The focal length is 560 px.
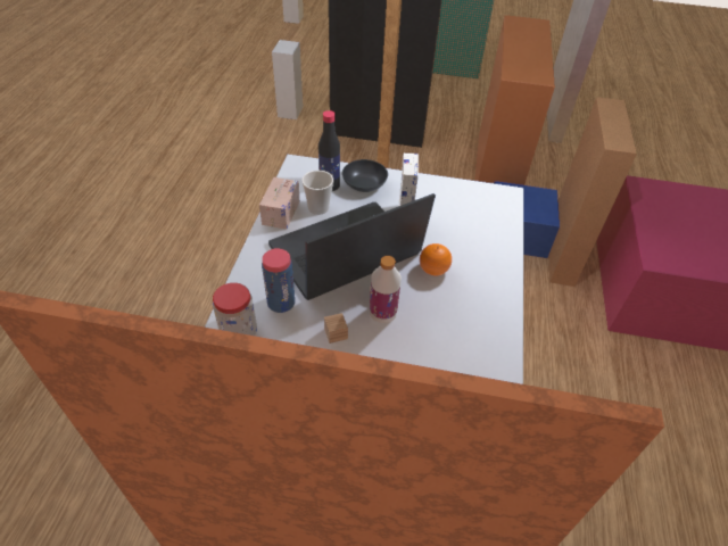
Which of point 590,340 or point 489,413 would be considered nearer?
point 489,413

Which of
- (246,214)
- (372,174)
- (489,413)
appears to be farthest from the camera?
(246,214)

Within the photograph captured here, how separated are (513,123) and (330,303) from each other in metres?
1.658

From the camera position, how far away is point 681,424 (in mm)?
2152

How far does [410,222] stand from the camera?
1.307 m

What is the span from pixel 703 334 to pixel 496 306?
1.504m

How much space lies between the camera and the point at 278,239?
1.445m

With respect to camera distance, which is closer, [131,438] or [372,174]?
[131,438]

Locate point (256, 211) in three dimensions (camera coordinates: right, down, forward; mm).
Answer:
(-550, -317, 2892)

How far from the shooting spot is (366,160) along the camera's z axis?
1.641 meters

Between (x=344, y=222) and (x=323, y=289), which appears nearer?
(x=323, y=289)

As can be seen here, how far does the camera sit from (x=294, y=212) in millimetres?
1525

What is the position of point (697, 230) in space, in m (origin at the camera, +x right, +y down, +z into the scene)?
(1.368, -0.175, 2.315)

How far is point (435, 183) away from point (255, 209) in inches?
58.01

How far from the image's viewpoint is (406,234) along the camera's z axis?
4.397 ft

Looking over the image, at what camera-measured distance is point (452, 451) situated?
26.40 inches

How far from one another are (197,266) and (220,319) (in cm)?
152.3

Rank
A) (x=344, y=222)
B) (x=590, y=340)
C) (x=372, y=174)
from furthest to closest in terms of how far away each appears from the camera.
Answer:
(x=590, y=340) → (x=372, y=174) → (x=344, y=222)

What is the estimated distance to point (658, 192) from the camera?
2.472m

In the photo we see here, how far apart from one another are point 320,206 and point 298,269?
21.5 centimetres

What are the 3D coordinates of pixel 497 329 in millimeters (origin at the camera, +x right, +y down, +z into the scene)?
(305, 129, 1289)

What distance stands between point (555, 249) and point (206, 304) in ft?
5.244

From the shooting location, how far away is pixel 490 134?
2.652 metres
